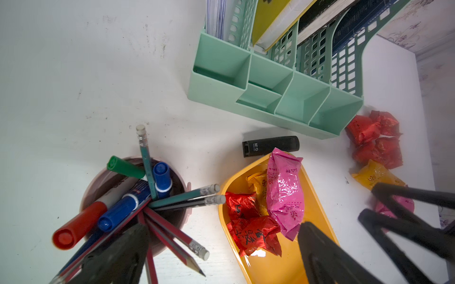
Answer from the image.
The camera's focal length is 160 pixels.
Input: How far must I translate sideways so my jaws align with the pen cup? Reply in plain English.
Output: It comes to 123 millimetres to the left.
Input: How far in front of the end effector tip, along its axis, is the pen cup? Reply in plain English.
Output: 68 millimetres ahead.
